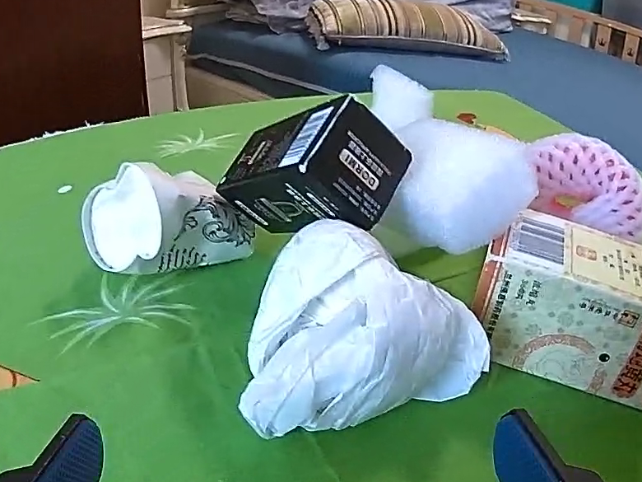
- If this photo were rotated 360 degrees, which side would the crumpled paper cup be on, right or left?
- left
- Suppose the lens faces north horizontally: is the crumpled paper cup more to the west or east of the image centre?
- west
